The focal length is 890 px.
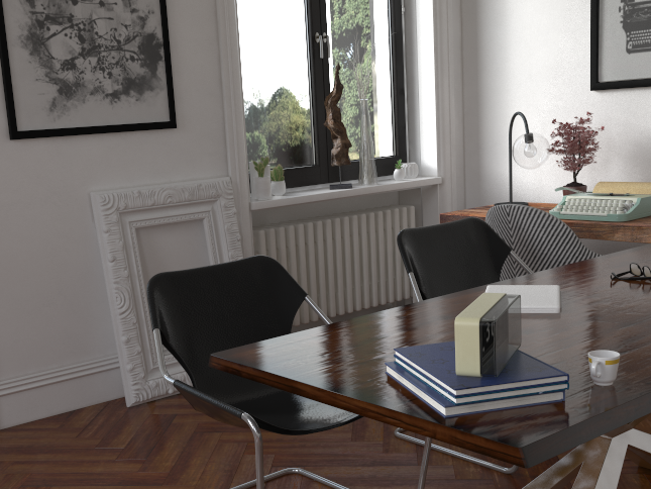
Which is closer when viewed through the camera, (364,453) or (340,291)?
(364,453)

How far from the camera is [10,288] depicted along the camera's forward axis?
4083 mm

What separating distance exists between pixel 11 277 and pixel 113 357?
0.68 metres

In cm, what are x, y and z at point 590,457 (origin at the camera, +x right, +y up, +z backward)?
(78, -63, -267)

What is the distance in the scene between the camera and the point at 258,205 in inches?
195

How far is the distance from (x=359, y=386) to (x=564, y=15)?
13.1 ft

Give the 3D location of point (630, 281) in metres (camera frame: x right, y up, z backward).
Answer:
(1.00, -0.12, -3.03)

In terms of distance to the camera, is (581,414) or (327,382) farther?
(327,382)

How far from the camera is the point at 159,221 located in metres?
4.53

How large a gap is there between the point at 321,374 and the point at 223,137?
2.88 meters

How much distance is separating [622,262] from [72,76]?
2.58 metres

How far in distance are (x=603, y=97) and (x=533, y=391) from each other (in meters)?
3.82

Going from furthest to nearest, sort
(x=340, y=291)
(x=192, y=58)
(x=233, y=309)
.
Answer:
(x=340, y=291) > (x=192, y=58) > (x=233, y=309)

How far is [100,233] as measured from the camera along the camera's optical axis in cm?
431

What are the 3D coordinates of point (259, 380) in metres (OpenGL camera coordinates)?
(-0.16, -0.34, -2.20)

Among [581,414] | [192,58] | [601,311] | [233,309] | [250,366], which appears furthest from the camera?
[192,58]

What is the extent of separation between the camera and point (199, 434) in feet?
12.8

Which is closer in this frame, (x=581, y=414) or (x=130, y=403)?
(x=581, y=414)

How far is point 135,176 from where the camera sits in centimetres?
448

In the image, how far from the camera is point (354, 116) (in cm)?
581

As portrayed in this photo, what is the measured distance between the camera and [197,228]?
15.6 ft

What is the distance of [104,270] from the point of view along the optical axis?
4.31m

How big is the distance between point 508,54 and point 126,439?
11.2 feet
